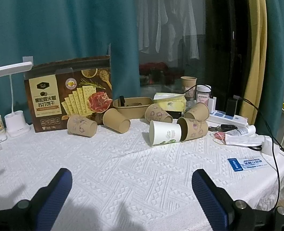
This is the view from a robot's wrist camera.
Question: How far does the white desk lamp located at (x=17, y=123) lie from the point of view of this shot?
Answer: 0.547 m

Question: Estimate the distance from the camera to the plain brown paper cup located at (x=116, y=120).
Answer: 0.552 m

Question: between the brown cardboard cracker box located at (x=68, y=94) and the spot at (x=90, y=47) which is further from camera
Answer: The spot at (x=90, y=47)

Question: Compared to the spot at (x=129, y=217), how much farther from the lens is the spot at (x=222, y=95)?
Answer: 0.928 m

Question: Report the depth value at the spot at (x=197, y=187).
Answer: 0.100 m

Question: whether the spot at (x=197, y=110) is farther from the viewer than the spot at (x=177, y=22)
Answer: Nope

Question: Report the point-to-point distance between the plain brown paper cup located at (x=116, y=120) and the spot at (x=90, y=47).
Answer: 0.356 m

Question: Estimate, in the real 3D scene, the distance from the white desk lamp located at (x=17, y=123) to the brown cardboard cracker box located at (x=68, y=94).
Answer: 0.279 m

